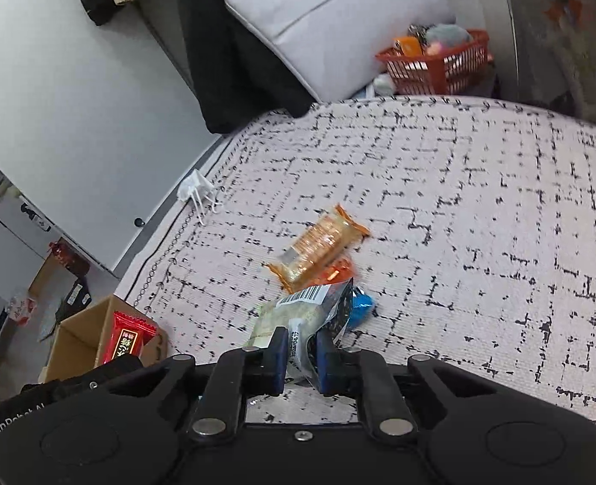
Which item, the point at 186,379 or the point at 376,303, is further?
the point at 376,303

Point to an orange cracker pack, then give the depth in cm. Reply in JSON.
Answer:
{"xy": [320, 246], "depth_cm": 30.9}

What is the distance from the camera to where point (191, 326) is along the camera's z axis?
360 millimetres

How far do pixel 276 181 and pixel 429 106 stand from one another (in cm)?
23.6

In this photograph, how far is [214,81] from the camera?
1.688ft

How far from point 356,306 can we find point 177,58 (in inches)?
59.96

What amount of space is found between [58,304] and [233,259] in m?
1.800

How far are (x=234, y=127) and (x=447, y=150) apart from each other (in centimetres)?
41.4

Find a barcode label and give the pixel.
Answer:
(304, 294)

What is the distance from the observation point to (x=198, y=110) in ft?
4.888

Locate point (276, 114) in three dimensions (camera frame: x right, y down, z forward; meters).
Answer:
(-0.039, -0.234, 0.551)

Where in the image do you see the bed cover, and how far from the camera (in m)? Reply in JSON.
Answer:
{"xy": [465, 233], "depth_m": 0.263}

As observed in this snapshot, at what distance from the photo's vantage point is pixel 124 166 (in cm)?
126.3

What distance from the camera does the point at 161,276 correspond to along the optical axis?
0.446 m

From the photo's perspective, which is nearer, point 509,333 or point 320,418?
point 509,333

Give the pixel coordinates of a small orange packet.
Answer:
(333, 273)

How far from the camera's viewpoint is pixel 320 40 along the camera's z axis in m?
0.447

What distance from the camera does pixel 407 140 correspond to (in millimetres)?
379

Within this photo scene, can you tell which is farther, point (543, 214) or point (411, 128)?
point (411, 128)

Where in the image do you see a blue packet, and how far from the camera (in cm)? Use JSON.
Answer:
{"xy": [361, 310], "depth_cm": 25.2}

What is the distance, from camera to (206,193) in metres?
0.500

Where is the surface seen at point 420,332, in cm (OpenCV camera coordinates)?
(9.7, 7.1, 23.1)
